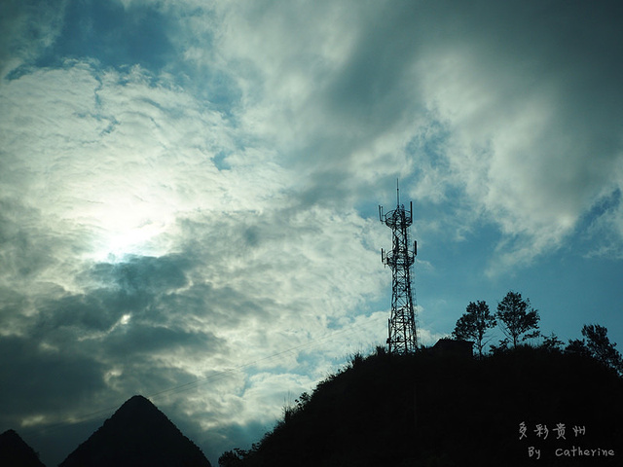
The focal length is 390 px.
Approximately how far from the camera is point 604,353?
4822 centimetres

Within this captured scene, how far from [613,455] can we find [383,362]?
47.7ft

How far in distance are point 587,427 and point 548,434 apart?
257 centimetres

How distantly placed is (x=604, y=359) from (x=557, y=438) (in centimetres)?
3353

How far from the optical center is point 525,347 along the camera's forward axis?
96.8 ft

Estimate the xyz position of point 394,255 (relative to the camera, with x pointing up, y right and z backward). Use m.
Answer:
(-2.16, 8.21, -38.88)

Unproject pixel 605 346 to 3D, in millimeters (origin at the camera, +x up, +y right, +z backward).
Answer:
(-13985, 36312, -48594)

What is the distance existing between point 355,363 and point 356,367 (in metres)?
0.81

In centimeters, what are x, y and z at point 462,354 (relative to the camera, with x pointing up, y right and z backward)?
(-953, 1191, -3100)

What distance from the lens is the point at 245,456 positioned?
32.7 m

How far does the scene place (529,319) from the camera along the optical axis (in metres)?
45.5

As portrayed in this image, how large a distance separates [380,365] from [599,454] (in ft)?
45.7

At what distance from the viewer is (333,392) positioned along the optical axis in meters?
30.6

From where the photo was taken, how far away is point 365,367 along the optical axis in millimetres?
30969

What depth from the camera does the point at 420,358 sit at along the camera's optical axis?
30.1m

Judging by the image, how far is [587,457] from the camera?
2017cm

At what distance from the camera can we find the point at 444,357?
98.1ft
